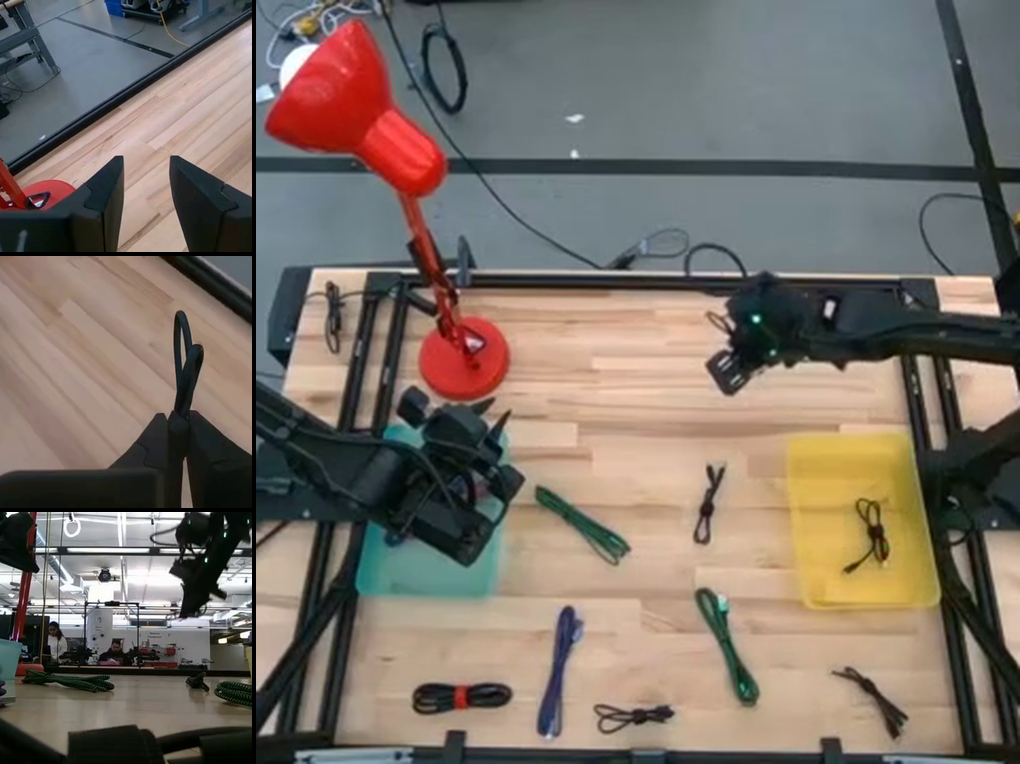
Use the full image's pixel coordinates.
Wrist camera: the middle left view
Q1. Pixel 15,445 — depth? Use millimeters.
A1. The estimated depth of pixel 15,445 from the camera is 270 millimeters.

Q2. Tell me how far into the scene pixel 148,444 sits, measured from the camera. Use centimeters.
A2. Pixel 148,444 has a depth from the camera of 7.2 centimeters.

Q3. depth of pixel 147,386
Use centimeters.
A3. In camera coordinates, pixel 147,386 has a depth of 27.2 centimeters.

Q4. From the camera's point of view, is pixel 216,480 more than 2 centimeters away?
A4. yes

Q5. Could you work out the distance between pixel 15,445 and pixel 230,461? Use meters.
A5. The straight-line distance between pixel 15,445 and pixel 230,461 is 0.265 meters.

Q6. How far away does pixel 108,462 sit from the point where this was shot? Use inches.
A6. The distance from the camera to pixel 108,462 is 10.0 inches.

